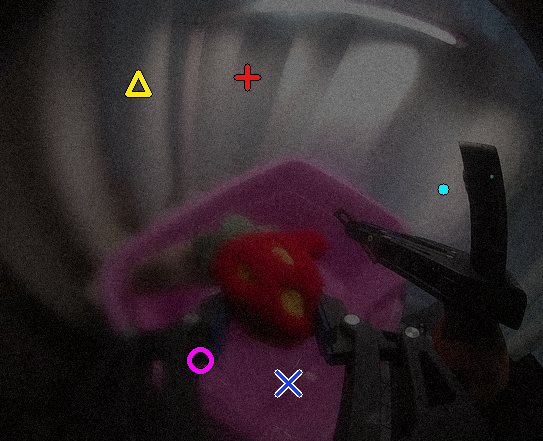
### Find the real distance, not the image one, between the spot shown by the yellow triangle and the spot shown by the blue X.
18.7 in

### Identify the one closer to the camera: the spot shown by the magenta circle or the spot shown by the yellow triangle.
the spot shown by the magenta circle

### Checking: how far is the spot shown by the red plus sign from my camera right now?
13.0 in

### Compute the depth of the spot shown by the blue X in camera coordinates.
10.0 in

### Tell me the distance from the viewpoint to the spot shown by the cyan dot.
9.3 in

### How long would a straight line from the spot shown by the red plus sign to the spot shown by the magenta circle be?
17.1 in

